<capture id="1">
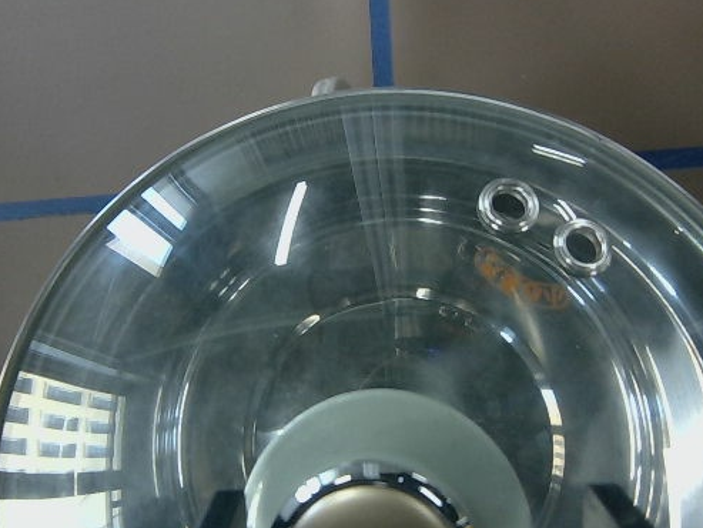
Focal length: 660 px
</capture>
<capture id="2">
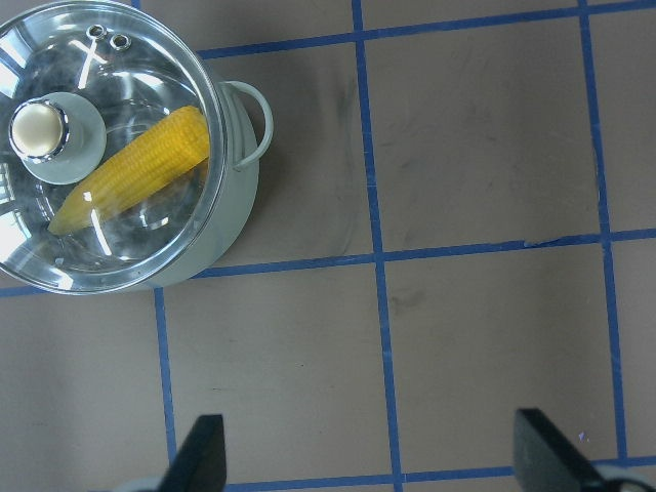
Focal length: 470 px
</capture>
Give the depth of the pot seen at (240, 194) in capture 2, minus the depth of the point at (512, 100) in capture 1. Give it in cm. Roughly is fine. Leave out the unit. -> 12
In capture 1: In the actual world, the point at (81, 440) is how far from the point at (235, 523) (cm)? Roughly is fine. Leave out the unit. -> 10
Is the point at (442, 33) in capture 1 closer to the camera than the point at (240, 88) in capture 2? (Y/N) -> Y
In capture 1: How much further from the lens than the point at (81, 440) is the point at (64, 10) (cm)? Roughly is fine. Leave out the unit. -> 14
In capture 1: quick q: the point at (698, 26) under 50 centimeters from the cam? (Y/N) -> Y
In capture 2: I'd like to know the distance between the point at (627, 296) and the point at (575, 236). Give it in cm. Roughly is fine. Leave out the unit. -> 8
